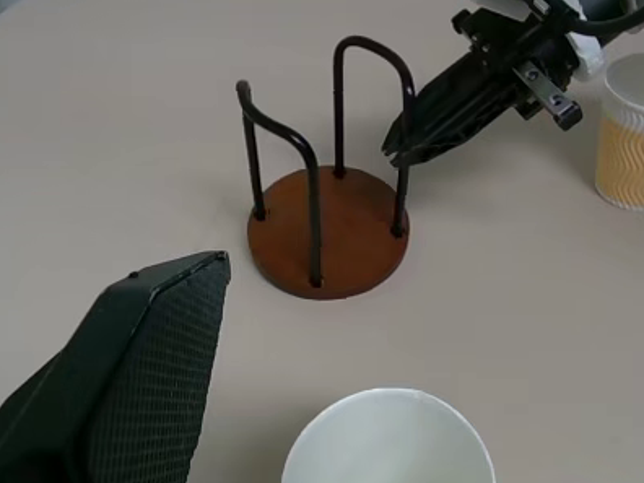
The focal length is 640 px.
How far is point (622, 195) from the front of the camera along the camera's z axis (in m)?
0.404

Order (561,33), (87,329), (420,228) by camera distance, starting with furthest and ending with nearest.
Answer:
1. (420,228)
2. (561,33)
3. (87,329)

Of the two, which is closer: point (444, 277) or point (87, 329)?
point (87, 329)

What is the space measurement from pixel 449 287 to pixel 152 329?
12.25 inches

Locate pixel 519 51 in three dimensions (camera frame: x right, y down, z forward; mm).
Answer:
(96, -93, 304)

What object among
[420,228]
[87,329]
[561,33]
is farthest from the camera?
[420,228]

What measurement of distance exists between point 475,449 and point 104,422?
0.206 meters

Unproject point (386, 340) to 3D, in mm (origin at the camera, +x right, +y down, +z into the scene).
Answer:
(35, 54, 348)

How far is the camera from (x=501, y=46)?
310 millimetres

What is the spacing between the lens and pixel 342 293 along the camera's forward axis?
0.369m

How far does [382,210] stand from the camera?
16.21 inches

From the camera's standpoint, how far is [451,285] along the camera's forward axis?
1.215ft

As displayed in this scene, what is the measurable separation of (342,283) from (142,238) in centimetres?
13.3

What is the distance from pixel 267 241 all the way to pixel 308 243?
26mm

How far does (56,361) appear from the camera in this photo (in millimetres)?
68

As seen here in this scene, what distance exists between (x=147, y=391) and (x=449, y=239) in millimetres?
338

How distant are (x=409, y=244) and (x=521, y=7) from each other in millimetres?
158

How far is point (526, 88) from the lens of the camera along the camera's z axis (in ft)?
1.048

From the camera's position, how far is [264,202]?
0.430 meters

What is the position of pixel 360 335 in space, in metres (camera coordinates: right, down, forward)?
(0.021, 0.051, 0.352)

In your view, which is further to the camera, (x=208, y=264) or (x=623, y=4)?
(x=623, y=4)

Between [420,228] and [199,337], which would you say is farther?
[420,228]

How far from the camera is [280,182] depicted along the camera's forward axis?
0.444 m
